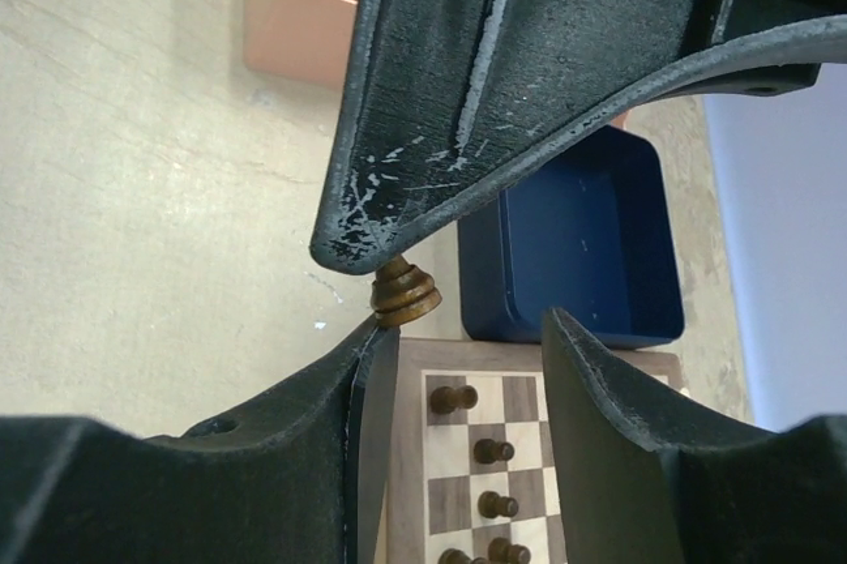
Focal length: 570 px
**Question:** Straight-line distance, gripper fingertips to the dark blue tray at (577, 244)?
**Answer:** About 36.6 cm.

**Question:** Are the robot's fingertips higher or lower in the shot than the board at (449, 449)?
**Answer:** Higher.

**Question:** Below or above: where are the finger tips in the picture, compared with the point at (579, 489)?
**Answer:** Above.

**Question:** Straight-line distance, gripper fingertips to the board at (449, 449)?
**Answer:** About 22.4 cm.

